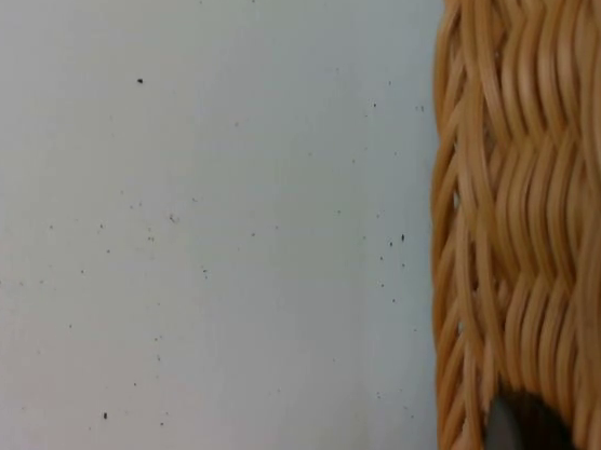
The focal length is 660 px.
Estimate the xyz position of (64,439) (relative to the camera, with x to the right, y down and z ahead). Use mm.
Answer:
(-70, 64, 200)

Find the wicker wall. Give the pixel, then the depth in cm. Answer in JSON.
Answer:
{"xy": [543, 193], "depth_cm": 11.4}

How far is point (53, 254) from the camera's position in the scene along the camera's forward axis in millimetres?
199

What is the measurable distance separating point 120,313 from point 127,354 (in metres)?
0.01

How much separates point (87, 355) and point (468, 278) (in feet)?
0.41

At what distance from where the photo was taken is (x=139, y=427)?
0.21 m

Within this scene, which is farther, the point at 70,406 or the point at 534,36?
the point at 70,406

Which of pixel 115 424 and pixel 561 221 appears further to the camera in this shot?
pixel 115 424

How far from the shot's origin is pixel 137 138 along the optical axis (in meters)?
0.21

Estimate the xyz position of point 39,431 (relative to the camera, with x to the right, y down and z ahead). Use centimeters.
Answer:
(-7.6, 6.0, 19.6)

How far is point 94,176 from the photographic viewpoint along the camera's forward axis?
0.673ft

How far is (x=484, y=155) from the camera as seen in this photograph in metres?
0.13

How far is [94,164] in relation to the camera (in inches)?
8.08

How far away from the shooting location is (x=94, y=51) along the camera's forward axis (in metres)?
0.21

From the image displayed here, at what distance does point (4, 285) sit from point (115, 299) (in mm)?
32

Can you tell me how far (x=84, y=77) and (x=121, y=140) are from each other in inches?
0.83

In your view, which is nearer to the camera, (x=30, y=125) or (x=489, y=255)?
(x=489, y=255)

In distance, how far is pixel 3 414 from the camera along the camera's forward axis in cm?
19.1
